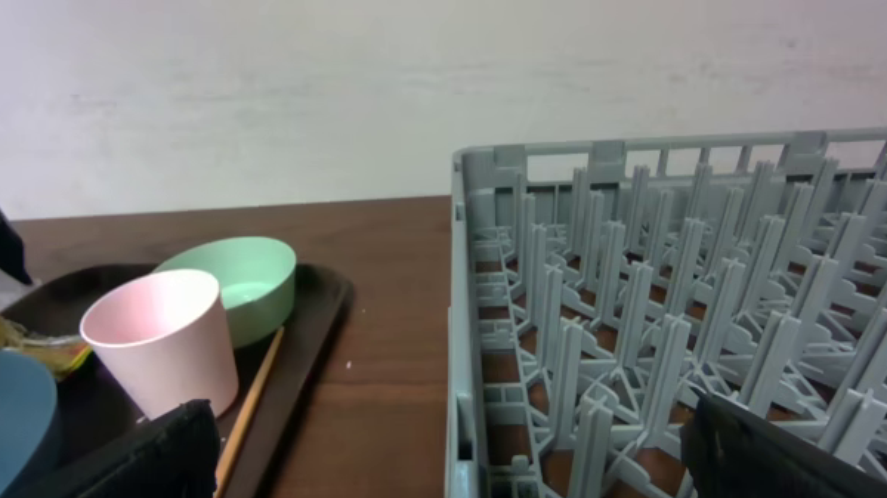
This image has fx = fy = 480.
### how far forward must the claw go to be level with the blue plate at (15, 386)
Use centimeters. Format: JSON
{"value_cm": 16.4}

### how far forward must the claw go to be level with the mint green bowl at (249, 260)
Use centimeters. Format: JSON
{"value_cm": 32.3}

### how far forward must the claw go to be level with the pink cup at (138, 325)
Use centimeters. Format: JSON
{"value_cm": 18.6}

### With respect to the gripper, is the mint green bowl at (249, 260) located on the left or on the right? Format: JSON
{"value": "left"}

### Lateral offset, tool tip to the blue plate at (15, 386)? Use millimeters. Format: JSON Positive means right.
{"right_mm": -268}

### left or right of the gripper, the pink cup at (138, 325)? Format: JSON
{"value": "left"}

